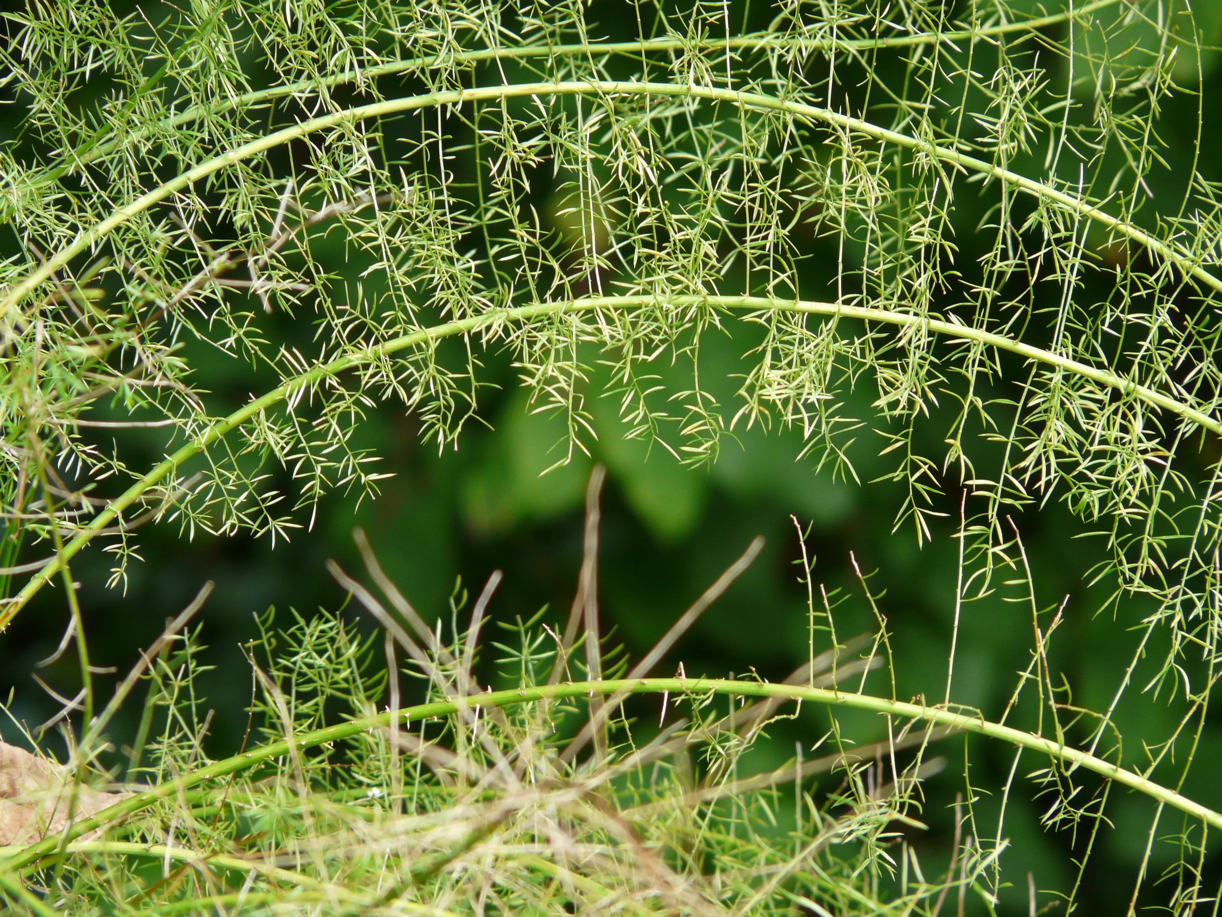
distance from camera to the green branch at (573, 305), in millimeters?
520 mm.
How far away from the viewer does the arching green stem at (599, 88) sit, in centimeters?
51.3 cm.
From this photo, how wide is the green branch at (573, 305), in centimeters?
0.4 cm.
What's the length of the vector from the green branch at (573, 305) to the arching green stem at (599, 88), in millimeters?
75 mm.
